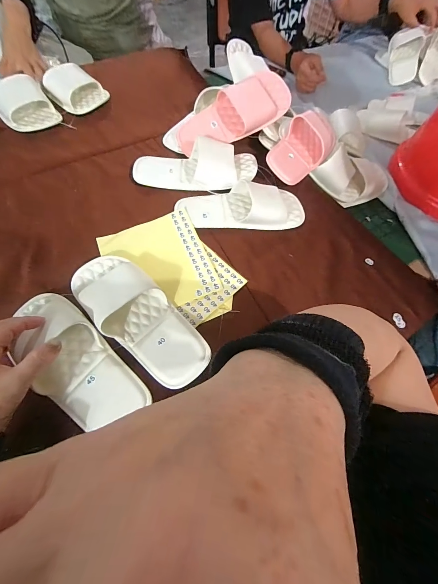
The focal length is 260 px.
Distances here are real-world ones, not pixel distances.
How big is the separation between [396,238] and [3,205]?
31.66 inches

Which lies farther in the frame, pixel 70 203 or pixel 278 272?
pixel 70 203

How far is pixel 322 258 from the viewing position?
44.1 cm

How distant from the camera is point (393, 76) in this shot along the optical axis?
3.152ft

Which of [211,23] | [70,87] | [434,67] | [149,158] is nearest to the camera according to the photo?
[149,158]

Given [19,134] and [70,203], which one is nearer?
[70,203]

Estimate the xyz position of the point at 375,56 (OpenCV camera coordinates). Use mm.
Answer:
(608, -911, 1020)

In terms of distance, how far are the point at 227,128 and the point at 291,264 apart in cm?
31.7

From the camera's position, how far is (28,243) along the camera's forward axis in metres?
0.446

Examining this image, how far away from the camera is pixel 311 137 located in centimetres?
57.9

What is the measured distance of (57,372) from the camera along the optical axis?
0.331 metres

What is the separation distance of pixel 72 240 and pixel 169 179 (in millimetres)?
206

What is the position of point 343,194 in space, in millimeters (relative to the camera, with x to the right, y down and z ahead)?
(284, -223, 598)

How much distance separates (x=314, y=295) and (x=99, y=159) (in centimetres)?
48.8

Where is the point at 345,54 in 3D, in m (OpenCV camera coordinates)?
(0.509, -0.958, 1.061)

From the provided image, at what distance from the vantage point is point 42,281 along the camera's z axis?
41.5 centimetres

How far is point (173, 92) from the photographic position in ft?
2.138

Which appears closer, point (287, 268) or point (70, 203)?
point (287, 268)

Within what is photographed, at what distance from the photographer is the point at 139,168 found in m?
0.509

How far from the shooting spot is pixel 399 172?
2.242 ft

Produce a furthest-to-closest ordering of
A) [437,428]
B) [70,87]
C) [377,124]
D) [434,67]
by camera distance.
[434,67]
[377,124]
[70,87]
[437,428]

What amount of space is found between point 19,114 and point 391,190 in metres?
0.877

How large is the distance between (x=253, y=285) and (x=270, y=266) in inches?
1.85
